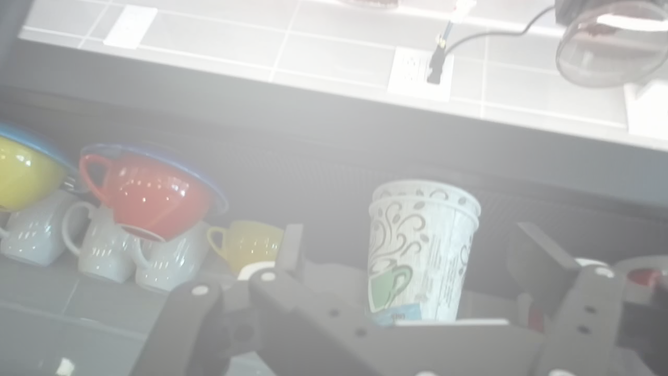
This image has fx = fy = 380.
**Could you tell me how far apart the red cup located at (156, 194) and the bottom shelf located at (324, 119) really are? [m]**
0.16

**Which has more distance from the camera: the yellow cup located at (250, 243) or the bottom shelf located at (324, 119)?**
yellow cup

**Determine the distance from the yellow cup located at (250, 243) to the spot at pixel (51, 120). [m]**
0.23

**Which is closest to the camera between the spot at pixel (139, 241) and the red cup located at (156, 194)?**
red cup located at (156, 194)

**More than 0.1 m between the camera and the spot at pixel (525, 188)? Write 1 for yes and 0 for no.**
1

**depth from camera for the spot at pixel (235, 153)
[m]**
0.31

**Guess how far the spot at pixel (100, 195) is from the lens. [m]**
0.33

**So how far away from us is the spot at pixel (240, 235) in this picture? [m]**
0.48

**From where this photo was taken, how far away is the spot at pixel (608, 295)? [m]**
0.10

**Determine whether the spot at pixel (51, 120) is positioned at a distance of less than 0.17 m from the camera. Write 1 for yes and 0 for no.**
0

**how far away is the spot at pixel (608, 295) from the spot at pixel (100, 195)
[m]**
0.36

